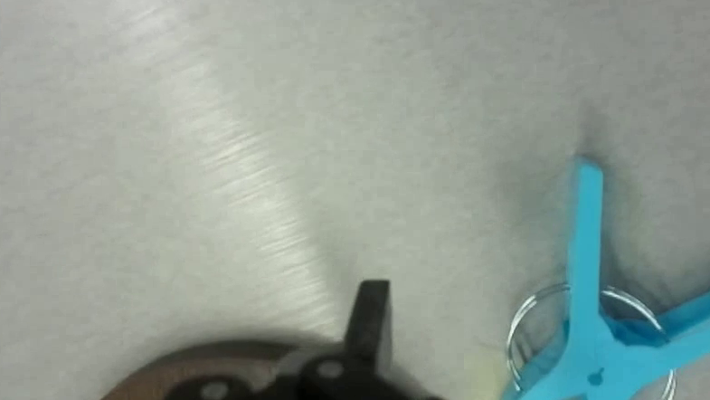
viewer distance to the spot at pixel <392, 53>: 20.9cm.
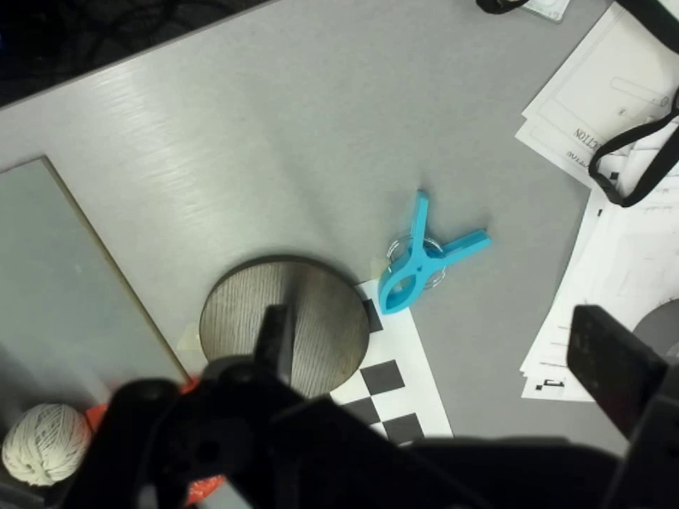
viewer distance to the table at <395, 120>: 43.1cm.
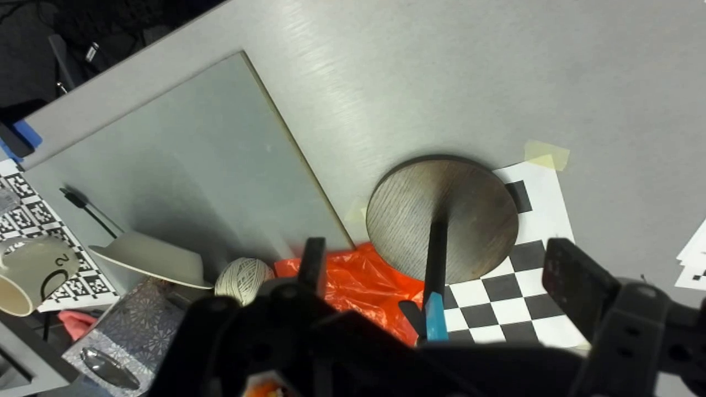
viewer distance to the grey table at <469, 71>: 37.7cm.
